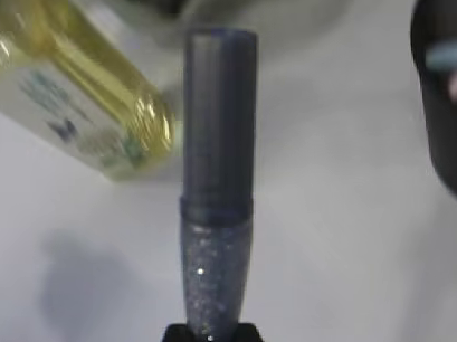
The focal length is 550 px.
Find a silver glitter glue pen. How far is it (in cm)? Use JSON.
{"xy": [222, 56], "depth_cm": 9.0}
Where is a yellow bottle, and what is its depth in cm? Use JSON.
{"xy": [26, 50], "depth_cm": 27.0}
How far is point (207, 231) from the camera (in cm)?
10.0
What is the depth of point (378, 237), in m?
0.306
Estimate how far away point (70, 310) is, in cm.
38.1
